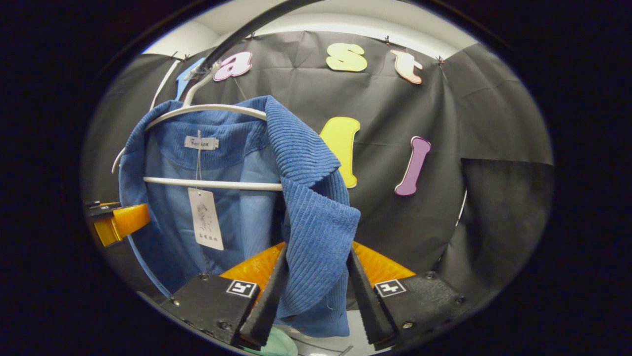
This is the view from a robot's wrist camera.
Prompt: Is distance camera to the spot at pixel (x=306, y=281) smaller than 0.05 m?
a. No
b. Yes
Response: a. No

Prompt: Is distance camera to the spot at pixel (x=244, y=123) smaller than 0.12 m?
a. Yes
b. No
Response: b. No

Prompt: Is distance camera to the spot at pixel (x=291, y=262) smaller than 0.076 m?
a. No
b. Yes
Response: a. No

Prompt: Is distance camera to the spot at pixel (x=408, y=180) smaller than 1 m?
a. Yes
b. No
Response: a. Yes

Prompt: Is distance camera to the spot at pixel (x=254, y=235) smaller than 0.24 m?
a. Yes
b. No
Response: a. Yes

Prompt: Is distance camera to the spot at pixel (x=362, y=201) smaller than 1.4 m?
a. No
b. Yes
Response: b. Yes

